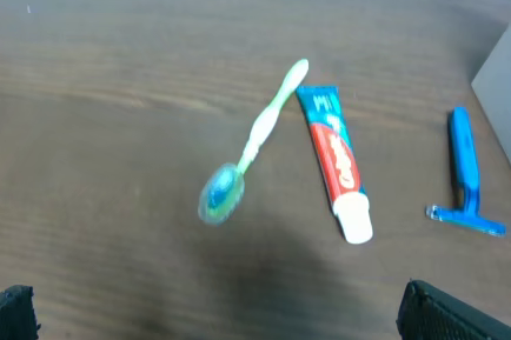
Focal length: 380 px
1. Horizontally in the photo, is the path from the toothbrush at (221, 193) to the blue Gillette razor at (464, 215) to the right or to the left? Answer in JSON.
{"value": "right"}
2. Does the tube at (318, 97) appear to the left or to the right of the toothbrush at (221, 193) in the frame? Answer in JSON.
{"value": "right"}
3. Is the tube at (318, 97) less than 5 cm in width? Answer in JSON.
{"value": true}
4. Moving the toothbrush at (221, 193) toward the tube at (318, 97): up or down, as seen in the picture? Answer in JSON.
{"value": "up"}
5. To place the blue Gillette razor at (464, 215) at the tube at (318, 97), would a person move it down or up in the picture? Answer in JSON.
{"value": "up"}
